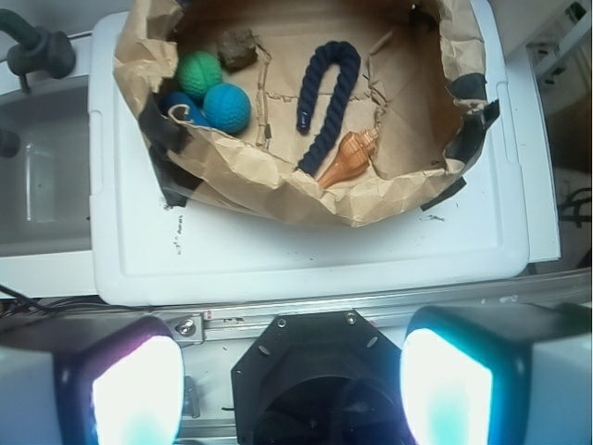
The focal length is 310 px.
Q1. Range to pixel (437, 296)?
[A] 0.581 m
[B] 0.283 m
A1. B

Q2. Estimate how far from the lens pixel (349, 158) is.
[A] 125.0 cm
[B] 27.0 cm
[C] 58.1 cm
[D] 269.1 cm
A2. B

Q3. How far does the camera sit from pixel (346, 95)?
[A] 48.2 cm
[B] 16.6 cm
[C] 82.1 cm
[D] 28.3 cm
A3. D

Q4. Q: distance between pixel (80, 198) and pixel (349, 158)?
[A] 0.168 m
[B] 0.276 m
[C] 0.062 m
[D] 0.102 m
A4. B

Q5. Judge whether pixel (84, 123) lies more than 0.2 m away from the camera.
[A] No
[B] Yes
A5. B

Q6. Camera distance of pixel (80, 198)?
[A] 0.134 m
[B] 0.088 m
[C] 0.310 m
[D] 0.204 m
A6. C

